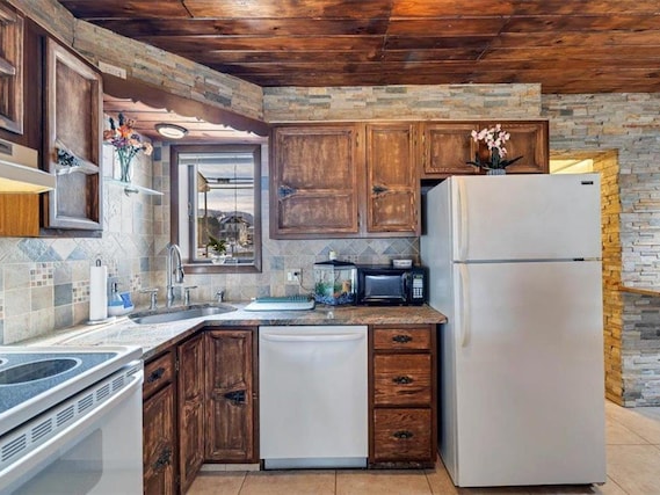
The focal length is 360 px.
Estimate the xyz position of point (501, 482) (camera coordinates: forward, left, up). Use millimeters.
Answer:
(1926, -932, -1277)

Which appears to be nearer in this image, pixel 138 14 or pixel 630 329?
pixel 138 14

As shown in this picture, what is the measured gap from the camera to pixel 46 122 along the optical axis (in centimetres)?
136

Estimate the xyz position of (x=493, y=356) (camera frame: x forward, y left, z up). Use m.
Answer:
(1.93, -0.89, -0.59)

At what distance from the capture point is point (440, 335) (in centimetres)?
226

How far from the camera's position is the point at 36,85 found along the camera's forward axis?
1341 mm

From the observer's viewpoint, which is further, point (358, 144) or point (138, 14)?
point (358, 144)

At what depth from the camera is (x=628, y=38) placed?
2.11 meters

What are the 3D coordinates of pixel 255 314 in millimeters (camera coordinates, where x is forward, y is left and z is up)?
(2277, 461, -420)

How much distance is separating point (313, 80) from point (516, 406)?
8.21ft

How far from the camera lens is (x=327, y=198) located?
257cm

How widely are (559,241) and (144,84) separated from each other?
7.83 feet

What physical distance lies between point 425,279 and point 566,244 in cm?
91

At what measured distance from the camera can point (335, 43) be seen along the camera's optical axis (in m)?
2.18

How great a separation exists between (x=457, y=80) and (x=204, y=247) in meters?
2.35

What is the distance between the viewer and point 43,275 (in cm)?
180

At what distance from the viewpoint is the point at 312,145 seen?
2.57 m

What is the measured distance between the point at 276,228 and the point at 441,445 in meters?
1.79

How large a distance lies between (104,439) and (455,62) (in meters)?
2.71

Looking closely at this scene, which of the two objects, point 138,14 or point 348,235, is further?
point 348,235

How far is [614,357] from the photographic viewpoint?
3023mm
